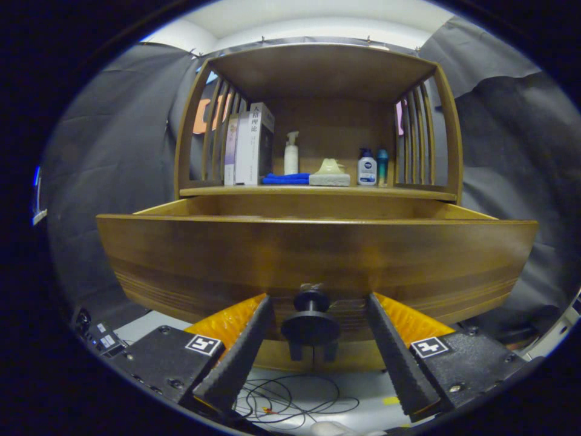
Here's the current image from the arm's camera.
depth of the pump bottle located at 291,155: 60 cm
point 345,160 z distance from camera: 62 cm
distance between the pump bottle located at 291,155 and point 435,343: 63 cm
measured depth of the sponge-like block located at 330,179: 33 cm
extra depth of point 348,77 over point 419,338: 33 cm
